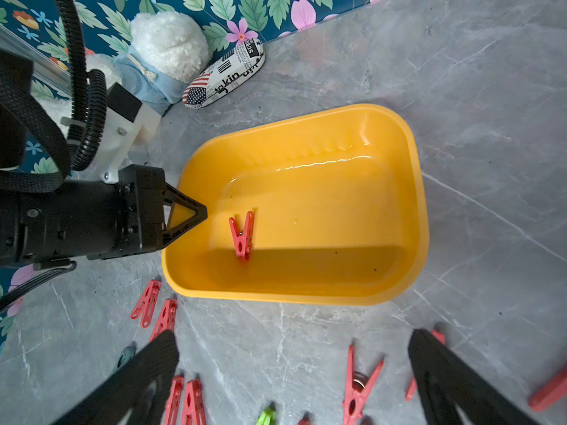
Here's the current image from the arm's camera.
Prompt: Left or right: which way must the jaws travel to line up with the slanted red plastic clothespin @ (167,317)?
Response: left

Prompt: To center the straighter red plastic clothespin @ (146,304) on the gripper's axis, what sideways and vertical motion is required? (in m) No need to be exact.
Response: left 0.19 / down 0.17

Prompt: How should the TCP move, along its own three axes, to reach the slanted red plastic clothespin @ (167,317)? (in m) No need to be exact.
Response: left 0.15 / down 0.16 / forward 0.15

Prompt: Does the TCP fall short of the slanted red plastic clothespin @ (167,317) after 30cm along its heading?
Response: no

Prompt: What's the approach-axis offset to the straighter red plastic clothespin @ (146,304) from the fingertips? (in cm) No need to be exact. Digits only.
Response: 17

